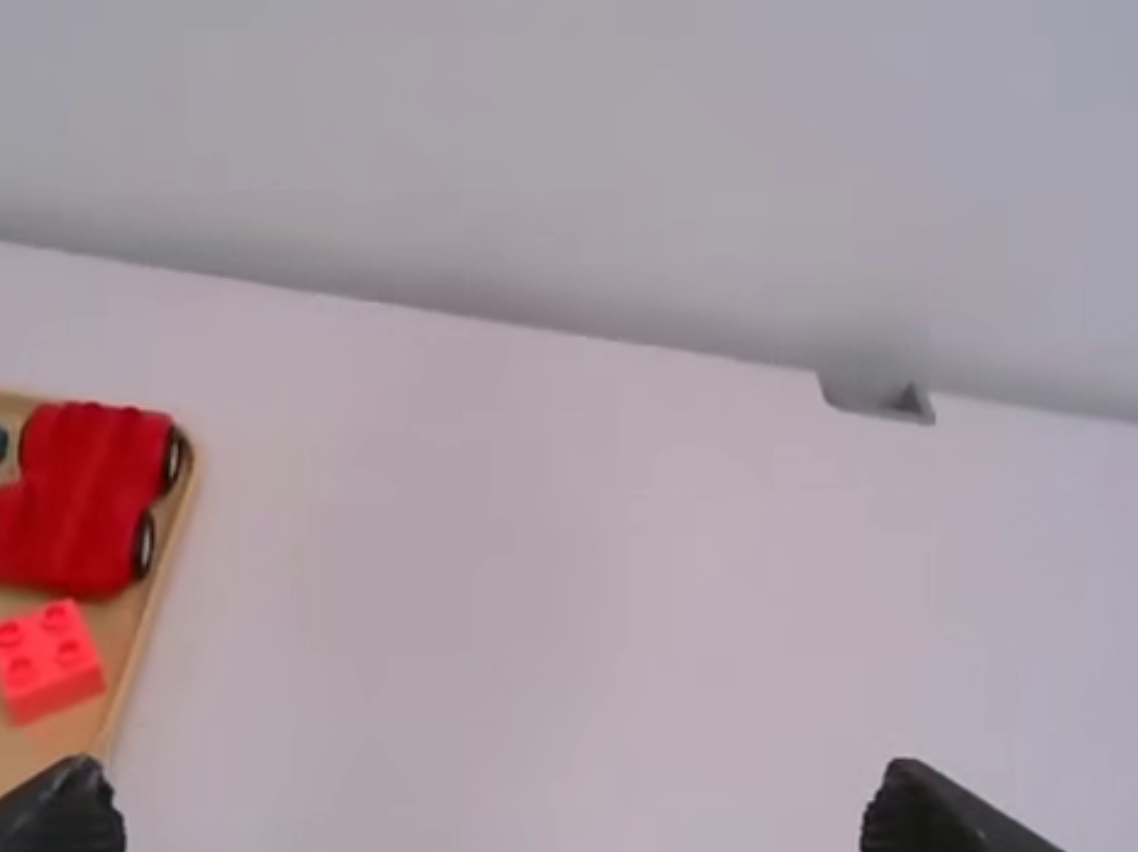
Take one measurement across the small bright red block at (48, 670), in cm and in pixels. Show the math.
Actual span ≈ 3.7 cm
Opposite edges: (26, 612), (62, 708)
Span in pixels = √((62 − 26)² + (708 − 612)²) = 103 px
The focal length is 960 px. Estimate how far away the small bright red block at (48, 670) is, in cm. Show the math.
Distance from the camera = focal length × actual span / span in pixels = 960 × 3.7 / 103 = 34.5 cm
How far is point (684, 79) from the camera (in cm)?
46.7
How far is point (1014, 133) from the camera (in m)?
0.477
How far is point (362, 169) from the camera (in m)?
0.509
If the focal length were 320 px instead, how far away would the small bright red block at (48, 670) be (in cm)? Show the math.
Distance from the camera = focal length × actual span / span in pixels = 320 × 3.7 / 103 = 11.5 cm
